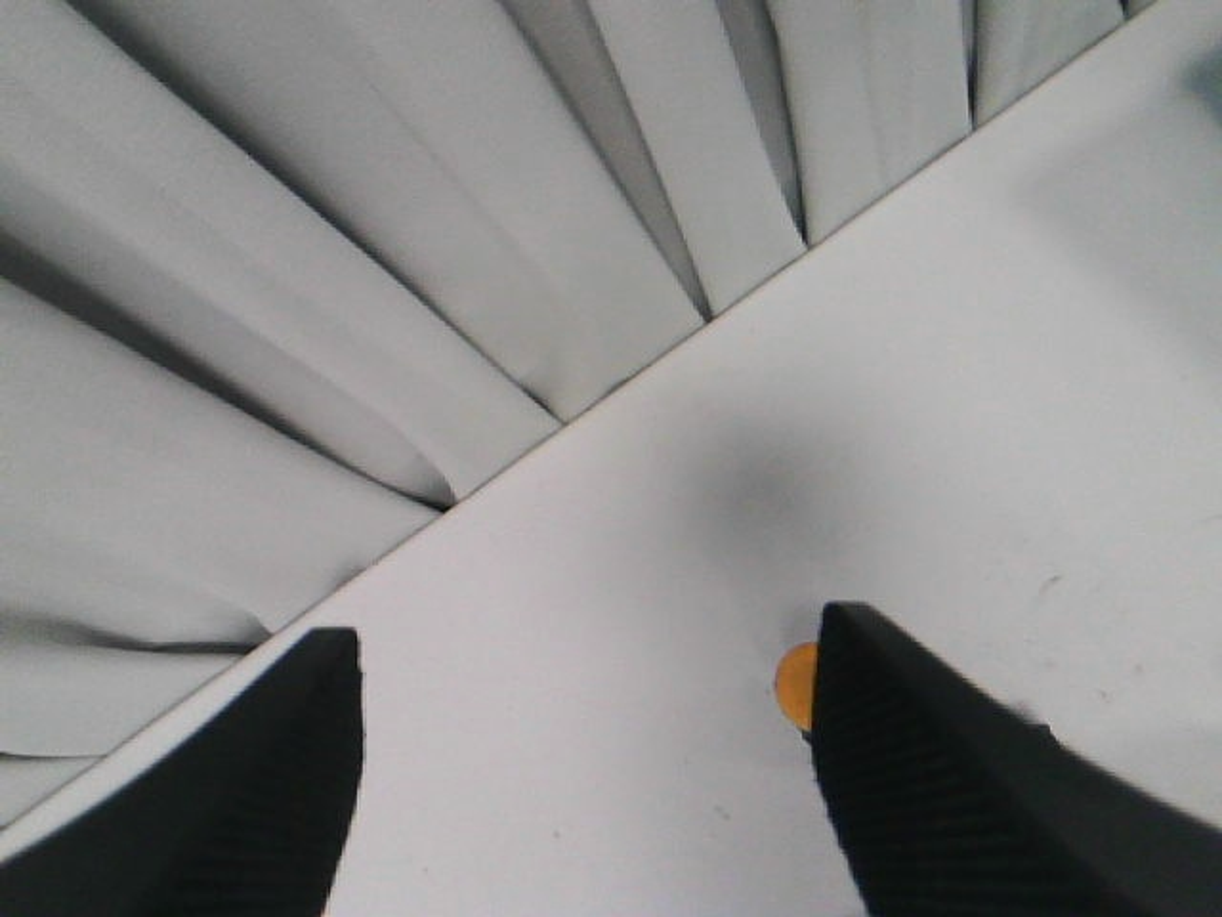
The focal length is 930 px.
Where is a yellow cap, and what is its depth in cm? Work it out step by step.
Location: (793, 684)
Edge pixels: (792, 720), (797, 645)
Size in the image = sqrt((797 - 792)**2 + (720 - 645)**2) = 75 px
Physical size ~ 3.4 cm
Distance from the camera = focal length * physical size / size in the image = 930 * 3.4 / 75 = 42.2 cm
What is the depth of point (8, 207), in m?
0.333
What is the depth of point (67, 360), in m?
0.377
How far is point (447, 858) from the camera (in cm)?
54.0
